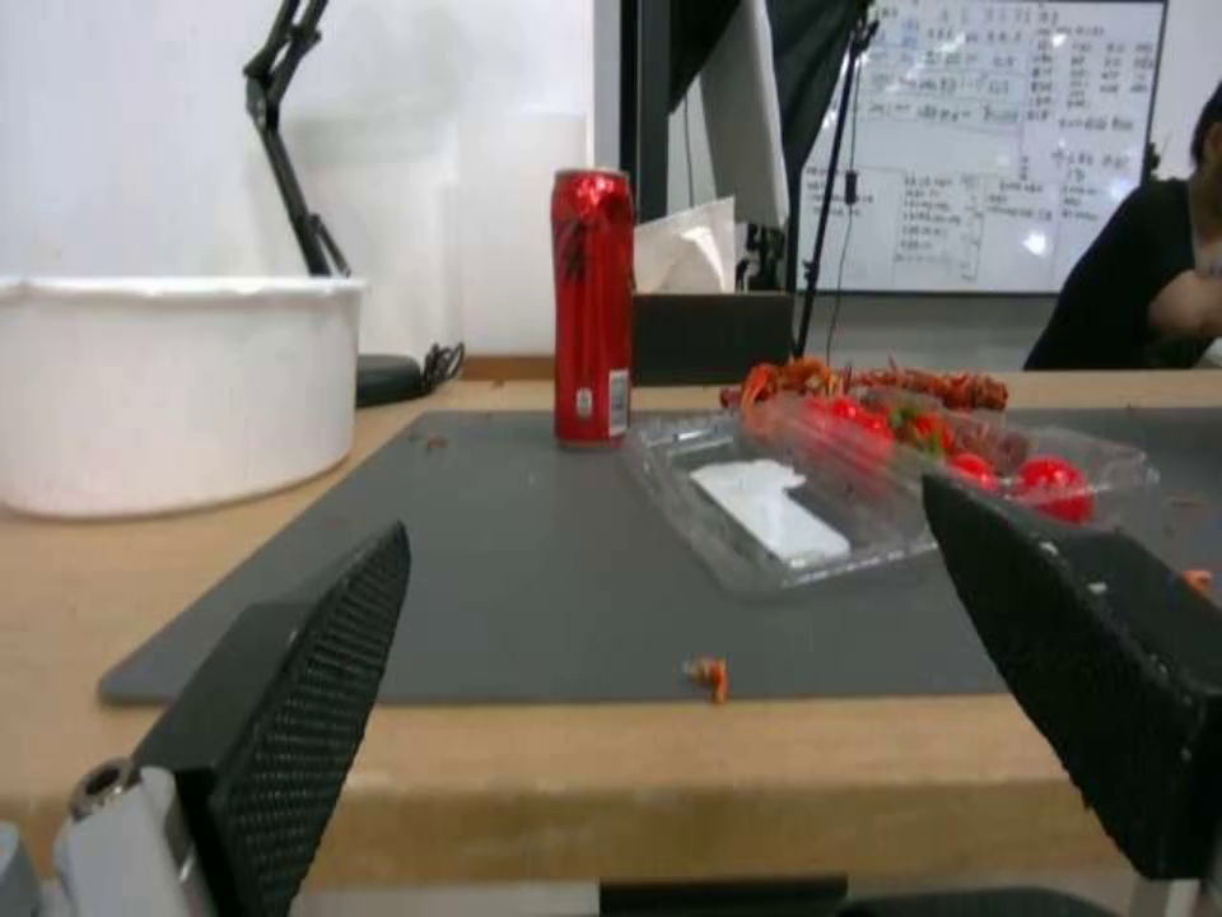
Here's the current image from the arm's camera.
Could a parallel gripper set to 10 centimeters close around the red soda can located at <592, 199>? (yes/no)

yes

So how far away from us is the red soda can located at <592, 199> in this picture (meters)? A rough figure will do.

Around 0.40 meters.

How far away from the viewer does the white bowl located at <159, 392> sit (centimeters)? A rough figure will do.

Approximately 31 centimeters.

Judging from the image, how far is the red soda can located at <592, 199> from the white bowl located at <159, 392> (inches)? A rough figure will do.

Estimated: 10 inches.

